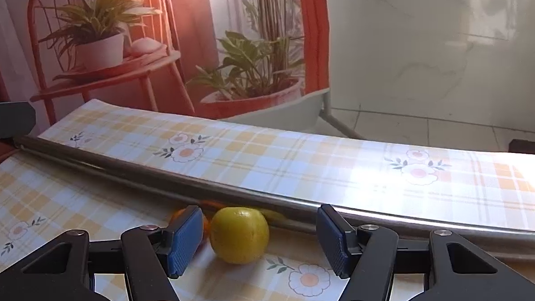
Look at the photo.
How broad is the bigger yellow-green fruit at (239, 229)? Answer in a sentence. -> The estimated width of the bigger yellow-green fruit at (239, 229) is 4.4 cm.
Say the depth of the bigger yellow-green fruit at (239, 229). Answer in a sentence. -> From the lens, the bigger yellow-green fruit at (239, 229) is about 23.5 cm away.
